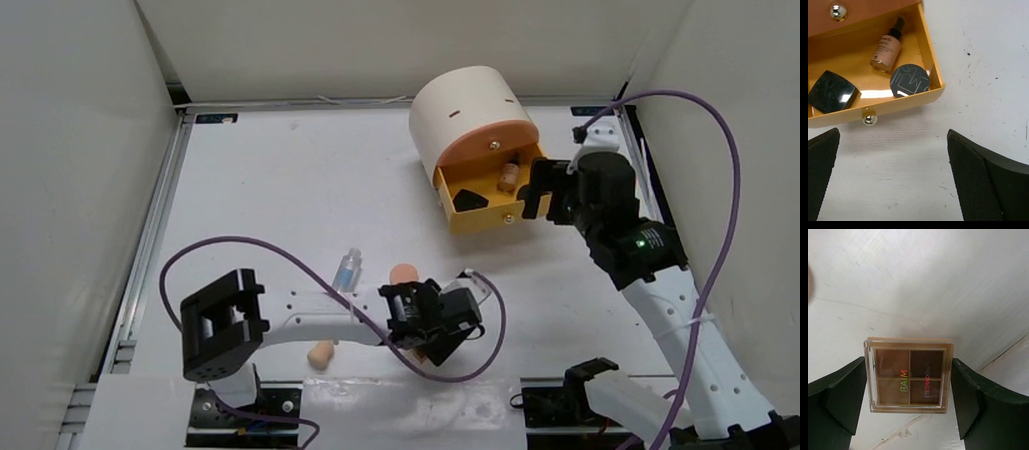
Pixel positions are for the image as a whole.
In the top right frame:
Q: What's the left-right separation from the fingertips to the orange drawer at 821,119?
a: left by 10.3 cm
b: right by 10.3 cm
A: a: left by 10.3 cm
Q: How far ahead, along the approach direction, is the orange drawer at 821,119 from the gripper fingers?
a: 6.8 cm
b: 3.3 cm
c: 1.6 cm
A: a: 6.8 cm
